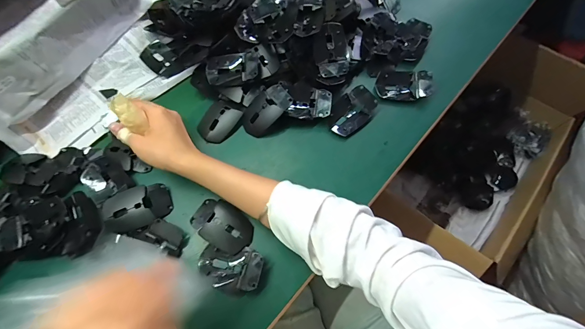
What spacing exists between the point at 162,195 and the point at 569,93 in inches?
39.70

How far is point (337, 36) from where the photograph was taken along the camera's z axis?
1.503 ft

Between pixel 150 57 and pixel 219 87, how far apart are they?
160 mm

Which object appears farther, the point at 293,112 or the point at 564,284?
the point at 564,284

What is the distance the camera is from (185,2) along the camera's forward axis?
1.652ft

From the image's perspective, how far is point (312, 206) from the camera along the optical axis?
0.326 m

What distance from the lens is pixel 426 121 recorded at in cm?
46.1

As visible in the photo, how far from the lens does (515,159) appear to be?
0.900 m

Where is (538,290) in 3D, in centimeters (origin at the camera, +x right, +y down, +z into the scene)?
(68.0, 34.8, 81.8)

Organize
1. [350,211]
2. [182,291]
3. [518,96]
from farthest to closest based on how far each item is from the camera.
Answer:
[518,96] → [350,211] → [182,291]

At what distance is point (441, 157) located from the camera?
2.963 ft

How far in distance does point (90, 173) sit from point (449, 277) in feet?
1.491

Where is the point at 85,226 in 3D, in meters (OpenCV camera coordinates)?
(-0.271, 0.081, 0.380)

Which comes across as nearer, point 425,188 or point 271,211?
point 271,211

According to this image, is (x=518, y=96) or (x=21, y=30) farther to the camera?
(x=518, y=96)

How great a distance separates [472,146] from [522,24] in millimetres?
532

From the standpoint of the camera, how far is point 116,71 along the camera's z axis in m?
0.491

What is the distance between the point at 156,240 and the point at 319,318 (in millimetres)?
298

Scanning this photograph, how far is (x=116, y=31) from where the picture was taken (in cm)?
48.6

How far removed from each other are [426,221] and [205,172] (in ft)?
1.927

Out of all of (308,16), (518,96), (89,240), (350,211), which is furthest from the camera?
(518,96)

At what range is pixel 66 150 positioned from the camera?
0.426 metres

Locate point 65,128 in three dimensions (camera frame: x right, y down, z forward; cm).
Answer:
(-35.9, -5.8, 45.8)
